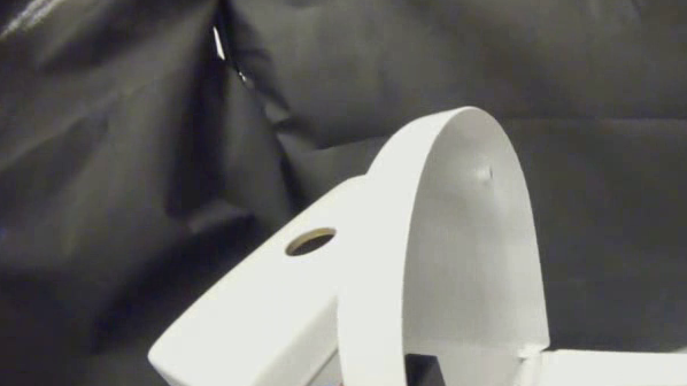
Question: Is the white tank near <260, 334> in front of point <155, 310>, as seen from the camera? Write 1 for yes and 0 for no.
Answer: 1

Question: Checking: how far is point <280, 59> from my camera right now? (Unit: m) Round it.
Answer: 0.56 m.

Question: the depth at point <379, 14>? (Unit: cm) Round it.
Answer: 52 cm.

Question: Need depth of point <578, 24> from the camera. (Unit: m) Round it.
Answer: 0.45 m.

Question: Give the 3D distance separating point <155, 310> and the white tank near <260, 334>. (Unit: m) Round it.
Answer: 0.21 m.

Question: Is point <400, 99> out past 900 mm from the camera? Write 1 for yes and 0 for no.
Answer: 0

